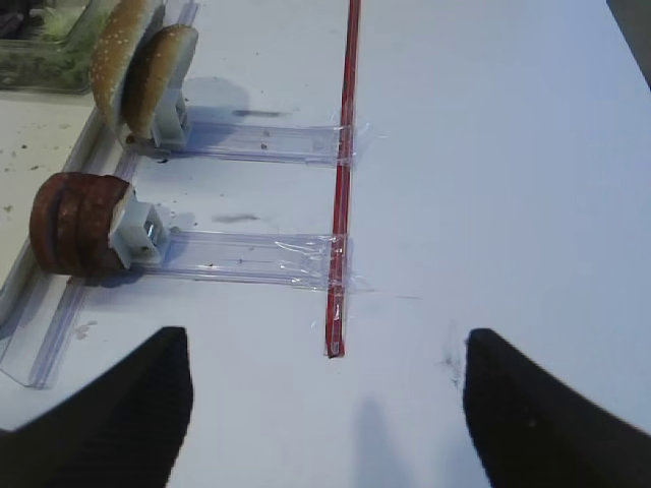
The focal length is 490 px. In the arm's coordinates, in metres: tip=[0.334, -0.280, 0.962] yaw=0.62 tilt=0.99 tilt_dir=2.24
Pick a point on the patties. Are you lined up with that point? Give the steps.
Patties: at (69, 224)
Where the gripper would land, going straight down: (347, 478)
Gap right in the picture ~ -0.150 m
Gap up in the picture ~ 0.121 m
Picture right, in the arm's axes = (cos(yaw), sin(yaw)) = (cos(0.62), sin(0.62)) = (0.814, 0.581)
Picture up, in the arm's axes = (-sin(yaw), cos(yaw)) = (-0.581, 0.814)
Move = gap right * picture right + gap up * picture up = -0.150 * (0.814, 0.581) + 0.121 * (-0.581, 0.814) = (-0.192, 0.011) m
Target = tip + move = (0.334, -0.280) + (-0.192, 0.011) = (0.142, -0.269) m
Distance to move = sqrt((-0.192)**2 + 0.011**2) = 0.192 m
Lined up (within 0.02 m)? 0.192 >= 0.02, so no
